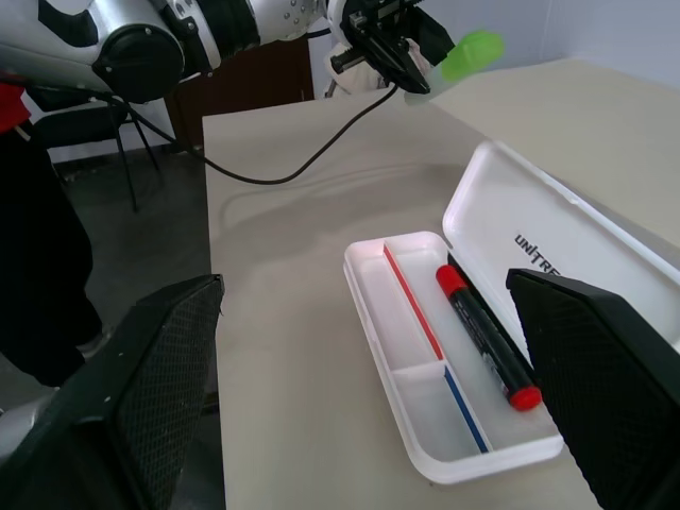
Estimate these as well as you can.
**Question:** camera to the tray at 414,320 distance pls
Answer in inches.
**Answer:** 11.9in

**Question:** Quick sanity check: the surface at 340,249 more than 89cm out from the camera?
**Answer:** nope

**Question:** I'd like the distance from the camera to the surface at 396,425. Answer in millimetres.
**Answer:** 242mm

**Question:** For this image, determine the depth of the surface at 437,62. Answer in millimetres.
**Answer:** 325mm

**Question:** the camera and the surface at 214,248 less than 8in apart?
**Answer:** nope

